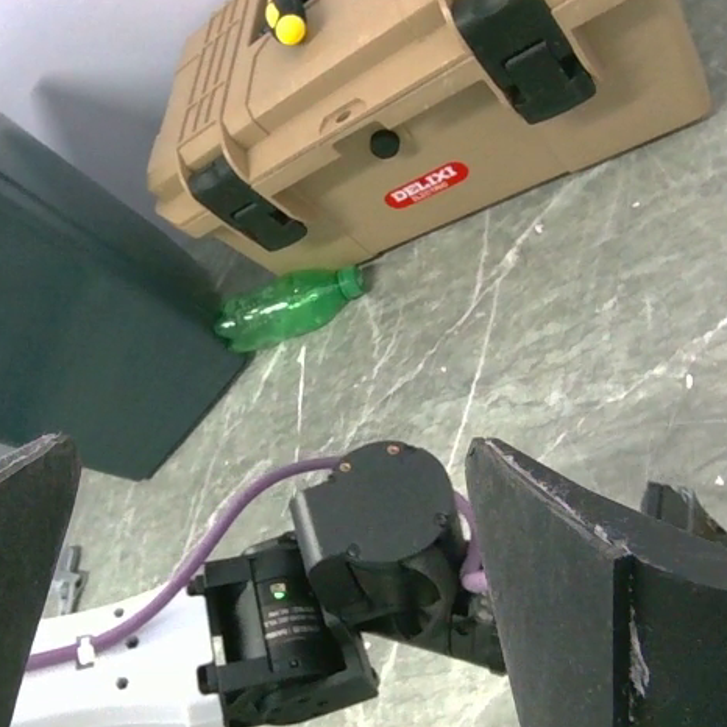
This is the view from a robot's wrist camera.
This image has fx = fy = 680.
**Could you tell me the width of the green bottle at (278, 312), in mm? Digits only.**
61

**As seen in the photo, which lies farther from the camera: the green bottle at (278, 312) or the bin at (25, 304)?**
green bottle

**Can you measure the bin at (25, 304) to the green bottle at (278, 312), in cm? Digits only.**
24.0

